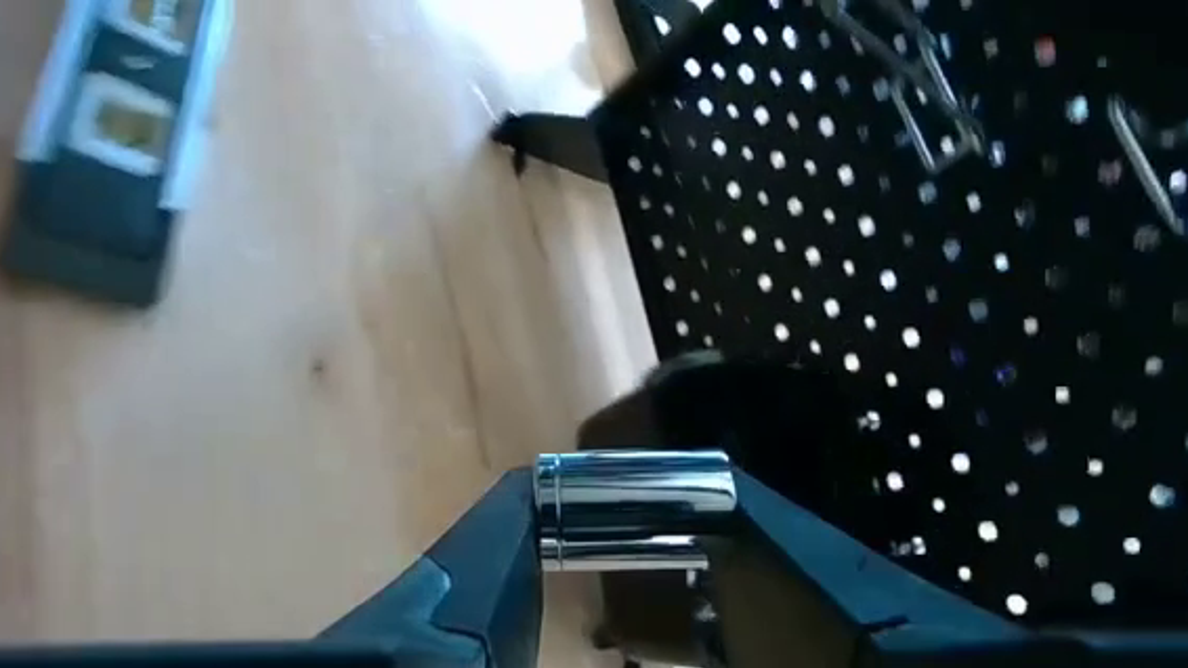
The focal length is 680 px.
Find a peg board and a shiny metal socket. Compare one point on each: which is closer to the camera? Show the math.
Peg board: at (930, 316), depth ≈ 26.1 cm
Shiny metal socket: at (634, 511), depth ≈ 9.4 cm
Comparison: 9.4 < 26.1
Closer: shiny metal socket
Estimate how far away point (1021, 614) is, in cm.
23.5
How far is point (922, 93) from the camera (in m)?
0.263
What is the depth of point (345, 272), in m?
0.260
